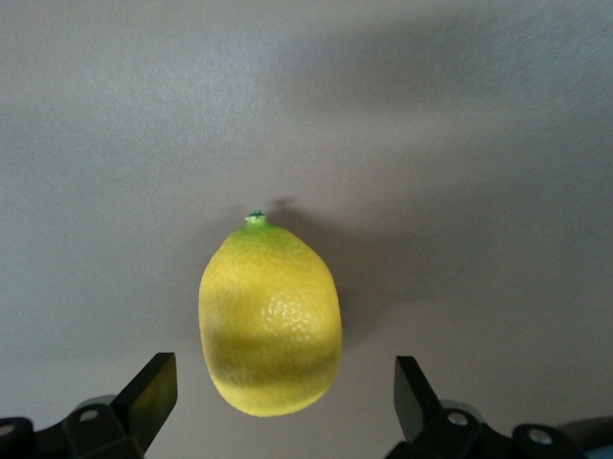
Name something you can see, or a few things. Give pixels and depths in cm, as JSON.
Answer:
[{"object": "counter", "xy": [460, 143], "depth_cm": 16.3}, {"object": "lemon", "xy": [270, 320], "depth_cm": 13.7}]

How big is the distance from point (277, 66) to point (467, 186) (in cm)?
10.0

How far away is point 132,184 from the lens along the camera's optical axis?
182mm

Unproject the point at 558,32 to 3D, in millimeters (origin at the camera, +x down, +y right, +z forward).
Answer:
(-79, 98, 145)

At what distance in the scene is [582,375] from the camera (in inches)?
7.89

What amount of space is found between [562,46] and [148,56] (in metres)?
0.171

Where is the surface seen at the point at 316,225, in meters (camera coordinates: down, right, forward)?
(-0.004, 0.003, 0.182)

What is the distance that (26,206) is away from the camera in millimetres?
191

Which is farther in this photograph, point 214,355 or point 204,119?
point 204,119

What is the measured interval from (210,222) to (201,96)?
2.35 inches

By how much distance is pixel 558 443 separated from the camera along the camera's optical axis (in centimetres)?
9.3

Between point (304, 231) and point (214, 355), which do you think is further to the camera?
point (304, 231)

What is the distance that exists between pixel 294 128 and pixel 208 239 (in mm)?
71

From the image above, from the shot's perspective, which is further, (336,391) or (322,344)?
(336,391)

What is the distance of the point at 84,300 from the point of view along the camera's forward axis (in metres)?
0.210

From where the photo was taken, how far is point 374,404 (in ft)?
0.721

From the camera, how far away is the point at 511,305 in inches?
7.45

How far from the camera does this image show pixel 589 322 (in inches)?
7.43
